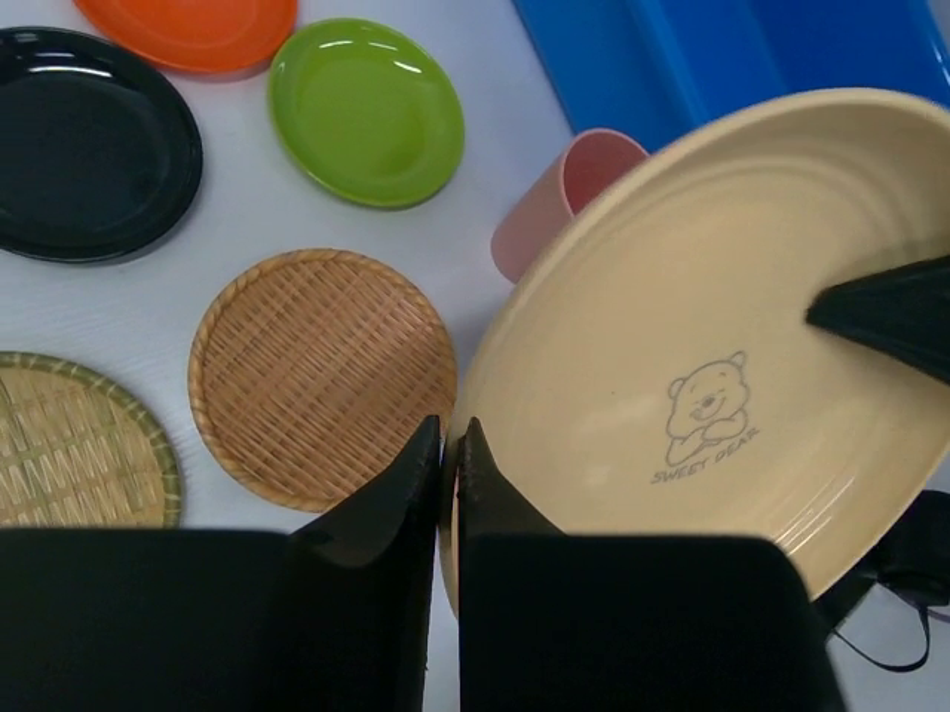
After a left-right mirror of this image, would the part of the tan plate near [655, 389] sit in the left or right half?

left

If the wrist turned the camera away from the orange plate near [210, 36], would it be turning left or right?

right

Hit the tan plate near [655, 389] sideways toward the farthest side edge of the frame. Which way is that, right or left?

left

